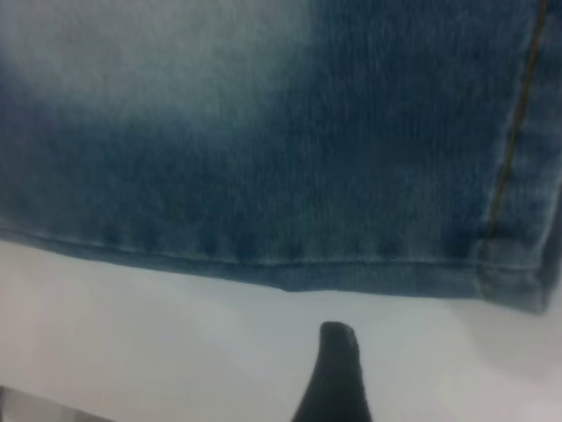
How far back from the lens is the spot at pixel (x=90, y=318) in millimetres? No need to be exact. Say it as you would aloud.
two hundred sixty-nine millimetres

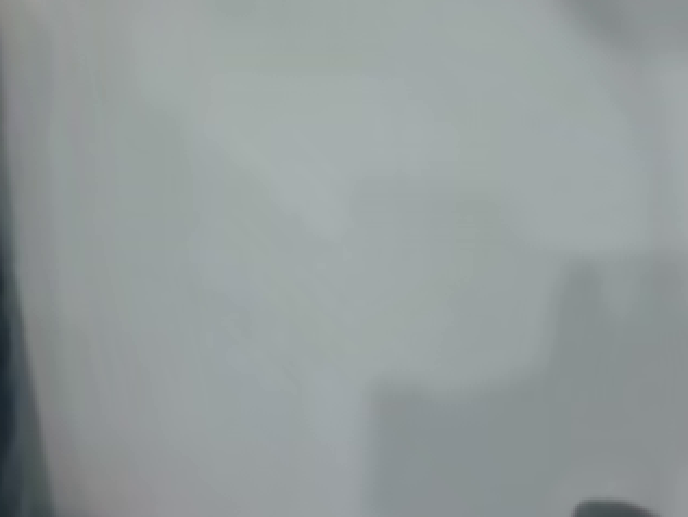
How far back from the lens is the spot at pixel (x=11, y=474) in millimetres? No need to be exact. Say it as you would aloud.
two hundred nineteen millimetres

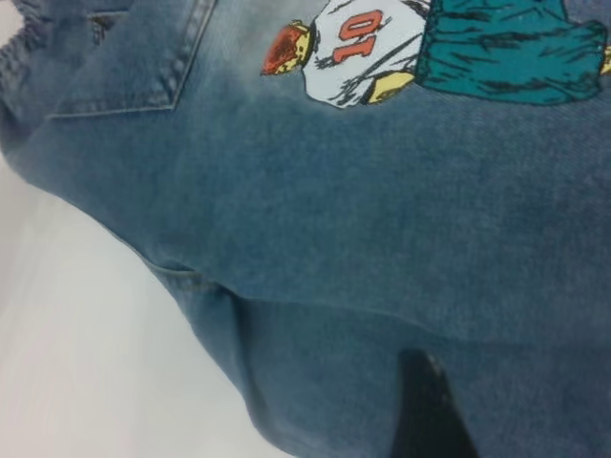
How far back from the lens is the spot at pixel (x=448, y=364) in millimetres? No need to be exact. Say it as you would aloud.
one hundred ninety-seven millimetres

